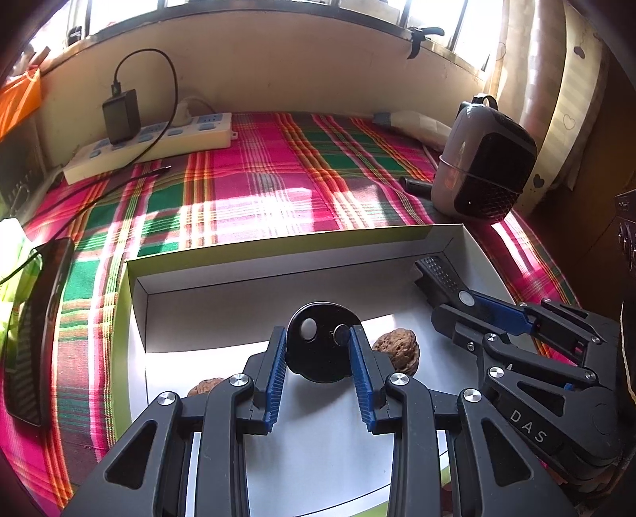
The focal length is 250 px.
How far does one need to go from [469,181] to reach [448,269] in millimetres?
108

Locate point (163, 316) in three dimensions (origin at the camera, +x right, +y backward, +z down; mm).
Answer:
(-93, -125, 28)

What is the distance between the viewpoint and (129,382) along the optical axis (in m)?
0.082

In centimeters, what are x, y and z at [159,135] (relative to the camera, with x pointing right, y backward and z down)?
(-19.5, -22.2, -16.7)

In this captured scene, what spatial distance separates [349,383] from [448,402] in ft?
0.213

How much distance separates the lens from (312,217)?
0.199m

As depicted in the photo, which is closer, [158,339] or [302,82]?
[158,339]

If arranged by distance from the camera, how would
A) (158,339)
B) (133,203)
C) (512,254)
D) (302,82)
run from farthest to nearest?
(302,82), (512,254), (133,203), (158,339)

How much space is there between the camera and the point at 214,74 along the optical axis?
26.6cm

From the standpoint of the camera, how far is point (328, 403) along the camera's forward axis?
115 millimetres

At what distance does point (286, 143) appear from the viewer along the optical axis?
0.283 m

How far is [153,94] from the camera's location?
243 millimetres

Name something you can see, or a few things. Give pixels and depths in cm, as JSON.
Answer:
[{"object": "black disc", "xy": [318, 342], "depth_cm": 11.4}]

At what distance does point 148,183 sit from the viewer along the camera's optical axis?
0.657ft

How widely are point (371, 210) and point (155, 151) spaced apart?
10.18 inches

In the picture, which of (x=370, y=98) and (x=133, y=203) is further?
(x=370, y=98)

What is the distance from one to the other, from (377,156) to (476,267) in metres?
0.213

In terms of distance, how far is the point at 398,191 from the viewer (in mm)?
250
